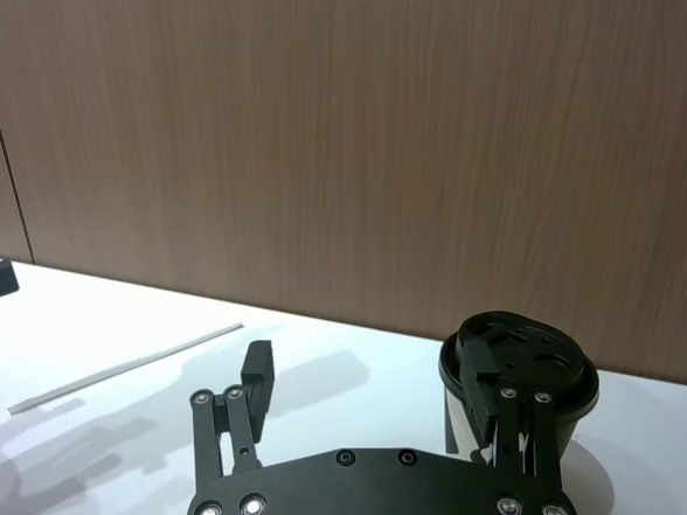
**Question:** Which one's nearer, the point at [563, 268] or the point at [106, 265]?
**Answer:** point at [563, 268]

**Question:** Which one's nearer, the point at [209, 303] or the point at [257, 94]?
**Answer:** point at [257, 94]

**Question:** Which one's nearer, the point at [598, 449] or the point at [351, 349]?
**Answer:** point at [598, 449]

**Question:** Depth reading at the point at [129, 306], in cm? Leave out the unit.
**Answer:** 52.5

